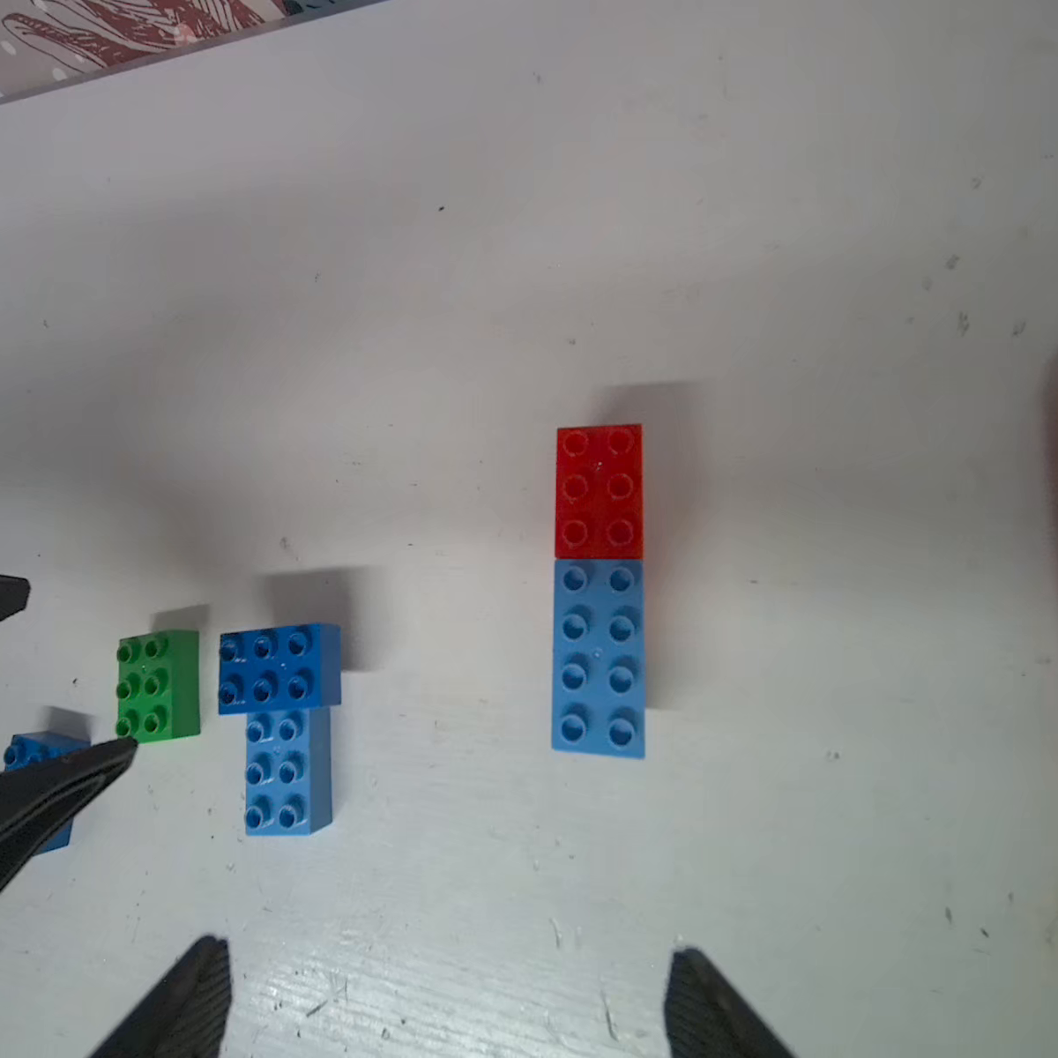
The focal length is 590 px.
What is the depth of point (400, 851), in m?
0.254
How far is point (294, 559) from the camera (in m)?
0.297
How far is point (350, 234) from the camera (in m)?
0.329
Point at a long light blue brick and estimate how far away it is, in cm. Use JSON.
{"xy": [597, 659], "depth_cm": 20.8}
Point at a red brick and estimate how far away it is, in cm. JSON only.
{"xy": [597, 490], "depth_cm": 22.1}
